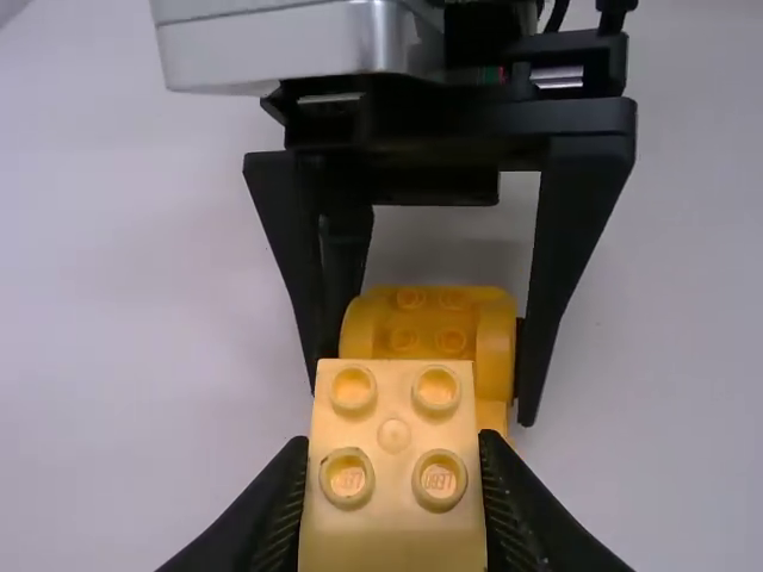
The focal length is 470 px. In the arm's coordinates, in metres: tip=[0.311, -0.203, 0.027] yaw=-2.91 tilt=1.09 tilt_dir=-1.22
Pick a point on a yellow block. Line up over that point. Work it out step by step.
Yellow block: at (394, 536)
Spot straight below the gripper: (394, 459)
Error right in the picture ≈ 0.002 m
Error up in the picture ≈ -0.016 m
Picture right, in the arm's axes = (cos(yaw), sin(yaw)) = (cos(-2.91), sin(-2.91)) = (-0.973, -0.230)
Picture up, in the arm's axes = (-sin(yaw), cos(yaw)) = (0.230, -0.973)
Move = error right · picture right + error up · picture up = 0.002 · (-0.973, -0.230) + (-0.016) · (0.230, -0.973) = (-0.006, 0.015) m
Goal = tip + move = (0.311, -0.203) + (-0.006, 0.015) = (0.305, -0.188) m
Distance to move = √((-0.006)² + 0.015²) = 0.016 m
Already lined up (within 0.02 m)? 0.016 < 0.02, so yes
